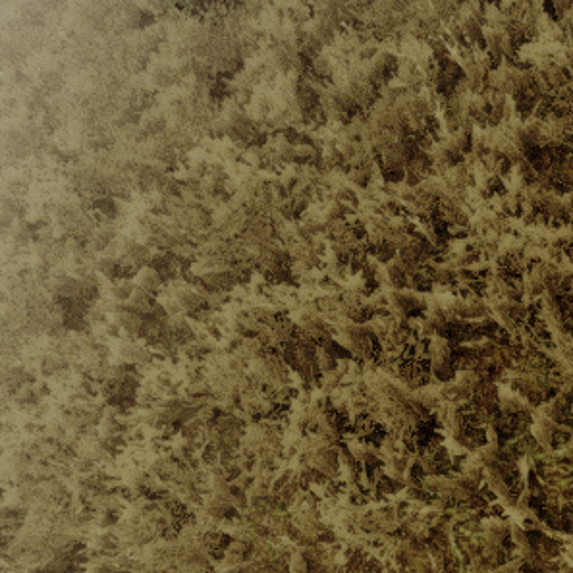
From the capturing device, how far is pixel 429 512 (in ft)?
11.3

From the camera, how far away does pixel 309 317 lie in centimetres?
408

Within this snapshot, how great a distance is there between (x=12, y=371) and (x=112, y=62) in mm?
3455

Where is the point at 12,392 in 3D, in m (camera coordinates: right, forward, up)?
(-2.44, 5.66, -0.94)

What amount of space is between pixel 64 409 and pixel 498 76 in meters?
4.03

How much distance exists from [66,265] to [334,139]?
2.71 m

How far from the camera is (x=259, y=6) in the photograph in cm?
607

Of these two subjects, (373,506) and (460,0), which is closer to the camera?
(373,506)

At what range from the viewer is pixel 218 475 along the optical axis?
4176 millimetres

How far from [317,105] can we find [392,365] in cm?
278

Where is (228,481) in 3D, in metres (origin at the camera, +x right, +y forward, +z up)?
(-0.38, 4.23, -1.31)

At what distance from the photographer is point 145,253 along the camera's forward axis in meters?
5.53

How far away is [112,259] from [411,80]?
3.13 metres

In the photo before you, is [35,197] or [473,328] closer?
[473,328]

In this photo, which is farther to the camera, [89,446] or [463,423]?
[89,446]

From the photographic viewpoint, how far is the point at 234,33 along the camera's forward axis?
243 inches

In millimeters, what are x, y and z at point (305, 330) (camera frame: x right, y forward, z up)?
(143, 4310, -302)

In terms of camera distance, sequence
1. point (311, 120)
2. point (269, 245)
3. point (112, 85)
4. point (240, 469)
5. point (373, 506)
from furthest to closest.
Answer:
point (112, 85)
point (311, 120)
point (269, 245)
point (240, 469)
point (373, 506)

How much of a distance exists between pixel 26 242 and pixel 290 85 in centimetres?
359

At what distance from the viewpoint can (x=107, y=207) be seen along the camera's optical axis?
6.42 meters

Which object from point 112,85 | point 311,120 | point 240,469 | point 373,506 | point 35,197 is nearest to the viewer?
point 373,506

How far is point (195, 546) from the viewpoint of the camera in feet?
12.8

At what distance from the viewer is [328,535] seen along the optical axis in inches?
146
